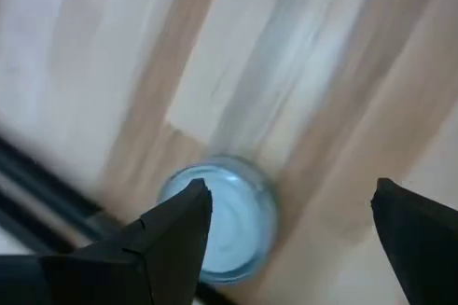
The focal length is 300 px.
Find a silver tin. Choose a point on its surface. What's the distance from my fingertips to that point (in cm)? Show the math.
Where the fingertips would meet: pixel (291, 195), depth ≈ 11.0 cm
Silver tin: pixel (218, 216), depth ≈ 21.0 cm
Ahead = object depth − fingertip depth = 21.0 − 11.0 = 10.0 cm
Right of the fingertips ≈ -4.1 cm
Down from the fingertips ≈ 3.2 cm
Straight-line distance = √(ahead² + right² + down²) = √(10.0² + (-4.1)² + 3.2²) = 11.3 cm
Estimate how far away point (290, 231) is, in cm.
22.8
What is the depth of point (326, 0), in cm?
19.9
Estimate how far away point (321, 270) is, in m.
0.226
